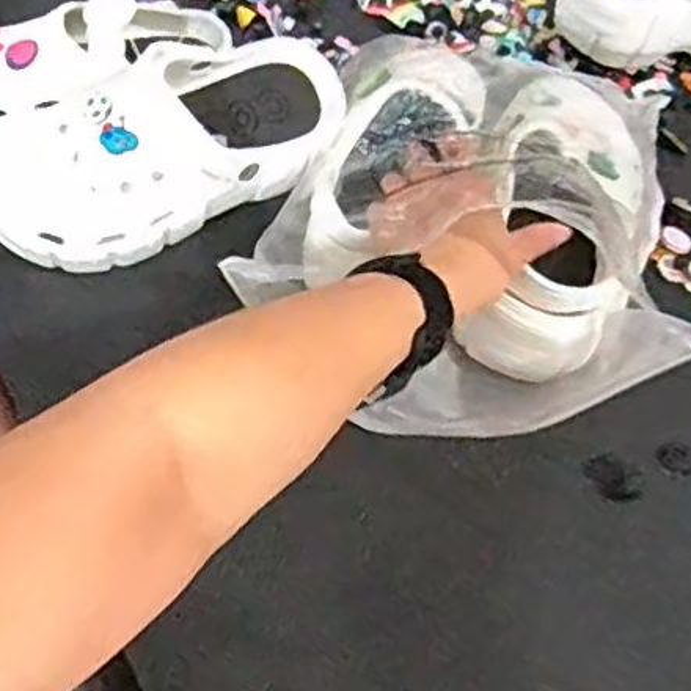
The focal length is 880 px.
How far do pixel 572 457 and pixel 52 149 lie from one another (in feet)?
1.251

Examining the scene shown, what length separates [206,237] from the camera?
61.9cm

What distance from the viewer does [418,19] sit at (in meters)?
0.839

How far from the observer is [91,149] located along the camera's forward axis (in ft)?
1.730

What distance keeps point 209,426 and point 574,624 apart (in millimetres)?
334

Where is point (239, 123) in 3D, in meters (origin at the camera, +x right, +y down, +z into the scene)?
(-0.073, -0.153, 0.591)

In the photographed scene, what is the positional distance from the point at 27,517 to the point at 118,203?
0.320 m

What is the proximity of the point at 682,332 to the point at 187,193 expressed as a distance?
0.980 ft

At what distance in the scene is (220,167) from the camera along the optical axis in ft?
1.815

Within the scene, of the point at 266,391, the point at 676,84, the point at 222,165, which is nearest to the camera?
the point at 266,391

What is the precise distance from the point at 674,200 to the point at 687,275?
74 mm

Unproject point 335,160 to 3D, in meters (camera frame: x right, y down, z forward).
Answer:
(-0.008, -0.125, 0.591)

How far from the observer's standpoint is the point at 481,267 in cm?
49.0

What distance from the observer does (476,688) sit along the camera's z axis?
586 millimetres

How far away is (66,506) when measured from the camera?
0.850 ft

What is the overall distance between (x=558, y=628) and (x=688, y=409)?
0.166 m

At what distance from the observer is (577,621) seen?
55.8cm

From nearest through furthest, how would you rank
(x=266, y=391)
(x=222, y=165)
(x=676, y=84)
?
(x=266, y=391)
(x=222, y=165)
(x=676, y=84)

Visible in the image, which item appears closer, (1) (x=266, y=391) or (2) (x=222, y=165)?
(1) (x=266, y=391)

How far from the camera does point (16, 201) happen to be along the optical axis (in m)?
0.546

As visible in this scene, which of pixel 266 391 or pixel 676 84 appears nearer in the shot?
pixel 266 391

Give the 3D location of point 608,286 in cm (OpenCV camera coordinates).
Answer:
(15.3, -3.7, 55.5)
